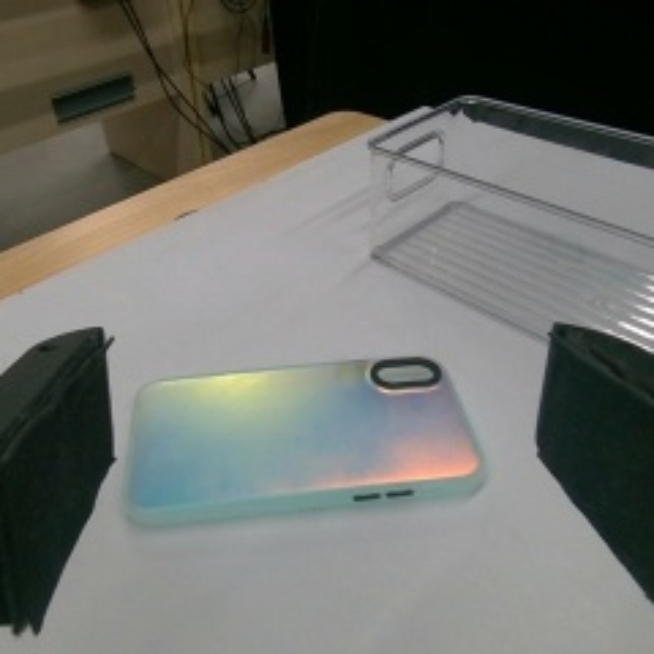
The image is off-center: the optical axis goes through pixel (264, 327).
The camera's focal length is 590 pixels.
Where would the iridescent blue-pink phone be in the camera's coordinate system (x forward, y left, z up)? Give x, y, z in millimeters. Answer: [256, -22, -47]
